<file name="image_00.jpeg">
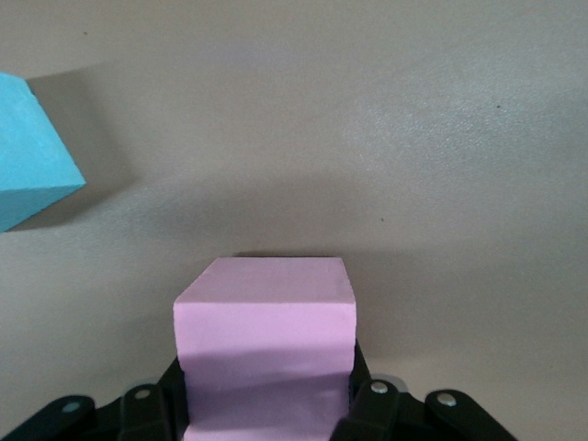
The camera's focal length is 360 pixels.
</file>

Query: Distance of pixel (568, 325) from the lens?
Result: 7.1in.
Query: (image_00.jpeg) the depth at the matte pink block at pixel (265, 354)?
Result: 4.7in.
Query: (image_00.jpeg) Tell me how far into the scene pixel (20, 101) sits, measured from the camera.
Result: 6.7in.
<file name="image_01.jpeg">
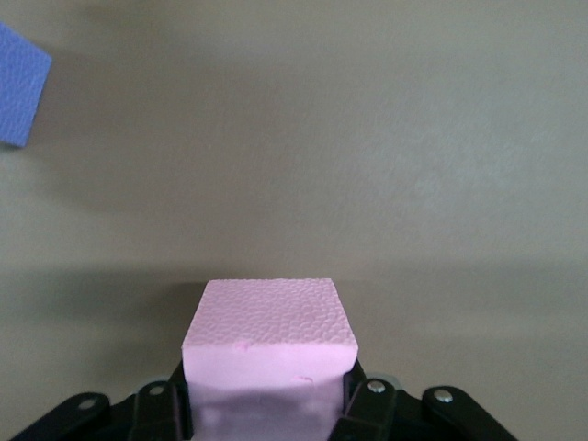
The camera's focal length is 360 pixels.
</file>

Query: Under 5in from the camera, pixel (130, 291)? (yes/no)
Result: No.
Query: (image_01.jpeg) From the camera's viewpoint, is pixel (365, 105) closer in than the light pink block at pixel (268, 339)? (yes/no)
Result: No.
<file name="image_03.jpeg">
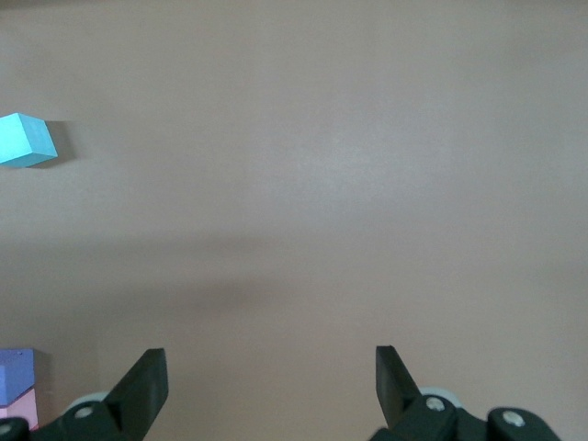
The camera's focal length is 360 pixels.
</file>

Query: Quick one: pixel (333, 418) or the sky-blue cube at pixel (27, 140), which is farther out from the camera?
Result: Pixel (333, 418).
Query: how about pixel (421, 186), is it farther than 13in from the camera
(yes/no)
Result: Yes.
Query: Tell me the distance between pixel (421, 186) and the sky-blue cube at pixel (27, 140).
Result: 23.9in.
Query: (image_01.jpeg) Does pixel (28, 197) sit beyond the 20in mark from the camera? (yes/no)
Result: No.
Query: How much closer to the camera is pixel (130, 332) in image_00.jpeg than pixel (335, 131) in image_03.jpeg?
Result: 15.0in.
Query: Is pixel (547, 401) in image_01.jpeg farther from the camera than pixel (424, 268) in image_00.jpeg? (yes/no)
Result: Yes.
